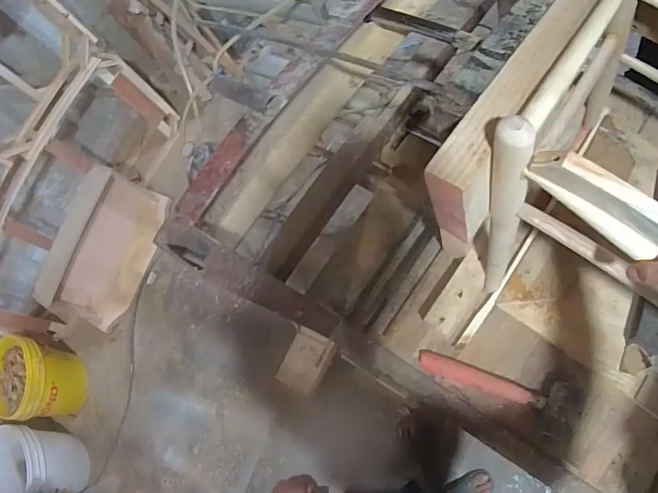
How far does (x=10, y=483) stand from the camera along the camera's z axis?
1314 mm

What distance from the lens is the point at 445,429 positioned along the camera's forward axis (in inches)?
47.29

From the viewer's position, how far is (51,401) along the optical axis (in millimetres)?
1533

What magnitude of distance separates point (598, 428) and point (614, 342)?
0.518ft

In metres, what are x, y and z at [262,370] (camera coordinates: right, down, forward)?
(-0.224, 0.408, 1.531)

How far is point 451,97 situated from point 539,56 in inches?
4.58

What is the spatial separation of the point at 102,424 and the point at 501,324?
1.61 metres

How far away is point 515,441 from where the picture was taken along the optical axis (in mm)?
734

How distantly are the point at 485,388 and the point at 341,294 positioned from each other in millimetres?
326

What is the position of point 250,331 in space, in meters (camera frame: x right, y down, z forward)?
(-0.272, 0.289, 1.593)

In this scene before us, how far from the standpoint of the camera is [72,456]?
148.6 cm

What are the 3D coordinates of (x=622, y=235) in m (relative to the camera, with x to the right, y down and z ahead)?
(0.269, -0.022, 0.379)

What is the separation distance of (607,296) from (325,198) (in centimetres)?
53.3

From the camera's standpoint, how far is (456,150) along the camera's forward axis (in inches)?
17.84

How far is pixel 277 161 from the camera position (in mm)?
643

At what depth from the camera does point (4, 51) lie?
1.30 metres

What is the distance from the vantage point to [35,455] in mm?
1306
